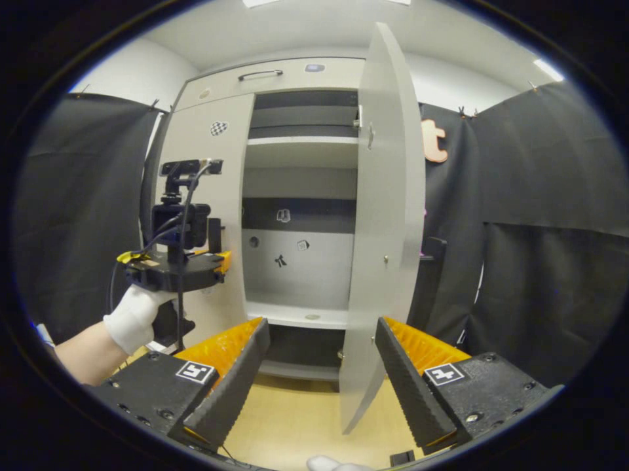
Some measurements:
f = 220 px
[INFO] depth of the spot at pixel (290, 85): 36.8 cm.
[INFO] est. distance the spot at pixel (485, 162) to the spot at pixel (457, 279): 74.1 cm.
[INFO] which nearer the spot at pixel (234, 187) vs the spot at pixel (485, 162): The spot at pixel (234, 187).
